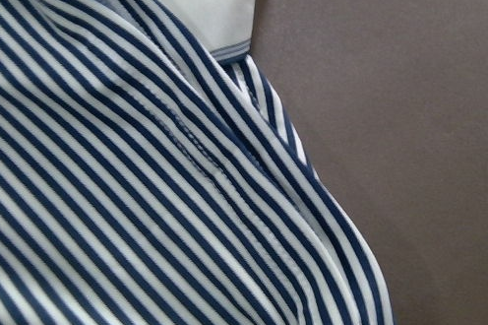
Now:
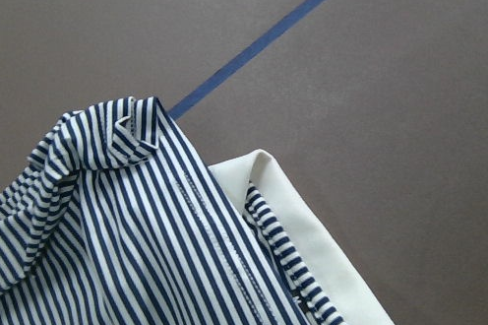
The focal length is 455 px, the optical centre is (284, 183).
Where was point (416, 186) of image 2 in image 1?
[443, 232]
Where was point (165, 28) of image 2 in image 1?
out of view
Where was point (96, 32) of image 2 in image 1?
out of view
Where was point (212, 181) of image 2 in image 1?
moved
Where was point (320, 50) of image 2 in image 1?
out of view
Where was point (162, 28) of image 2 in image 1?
out of view
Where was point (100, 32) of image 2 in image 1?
out of view
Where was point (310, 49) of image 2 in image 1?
out of view
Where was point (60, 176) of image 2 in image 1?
out of view
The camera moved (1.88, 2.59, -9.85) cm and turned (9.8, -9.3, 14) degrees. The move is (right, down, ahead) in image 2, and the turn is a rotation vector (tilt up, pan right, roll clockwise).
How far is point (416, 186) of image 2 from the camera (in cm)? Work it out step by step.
In image 1: (443, 232)
Lens distortion: small
With the camera's turn undone = (443, 232) rotated by (-9.8, 9.3, -14) degrees = (555, 265)
Disparity in x = 555 − 416 = 139 px
Pixels from centre = 555 − 284 = 271 px
Depth = (focal length × move right − pixels from centre × move ahead) / disparity = (455 × 1.88 − 271 × (-9.85)) / 139 = (855.4 − (-2669.35)) / 139 = 3524.75 / 139 = 25.4 cm
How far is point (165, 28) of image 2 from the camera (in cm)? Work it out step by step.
In image 1: out of view, so can't triangulate
Depth ≈ 34.1 cm
